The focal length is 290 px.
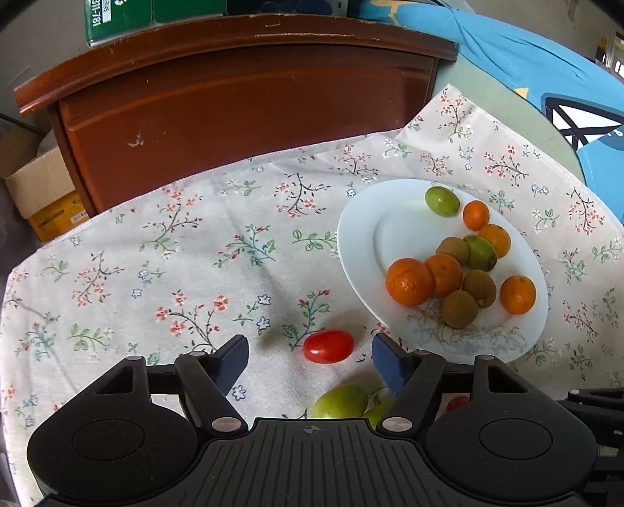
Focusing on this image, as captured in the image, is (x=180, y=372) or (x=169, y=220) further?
(x=169, y=220)

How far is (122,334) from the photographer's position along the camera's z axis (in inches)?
6.81

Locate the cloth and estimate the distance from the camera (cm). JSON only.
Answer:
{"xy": [156, 254], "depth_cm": 21.9}

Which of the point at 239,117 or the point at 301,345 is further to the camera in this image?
the point at 239,117

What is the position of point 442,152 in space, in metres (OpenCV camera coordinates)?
(0.182, -0.165, 0.356)

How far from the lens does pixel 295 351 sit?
179mm

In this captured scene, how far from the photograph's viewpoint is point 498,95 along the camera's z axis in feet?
0.874

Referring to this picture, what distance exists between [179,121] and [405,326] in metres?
0.252

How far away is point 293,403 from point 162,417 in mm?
111

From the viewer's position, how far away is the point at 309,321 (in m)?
0.194

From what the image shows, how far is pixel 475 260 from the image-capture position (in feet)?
0.709

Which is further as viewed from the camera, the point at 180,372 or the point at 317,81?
the point at 317,81

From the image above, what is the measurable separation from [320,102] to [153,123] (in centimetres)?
17.5

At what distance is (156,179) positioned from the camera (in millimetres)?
248

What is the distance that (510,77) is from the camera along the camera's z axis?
0.237 metres

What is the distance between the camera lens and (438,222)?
0.265 meters

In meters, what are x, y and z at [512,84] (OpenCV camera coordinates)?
(0.244, -0.227, 0.239)
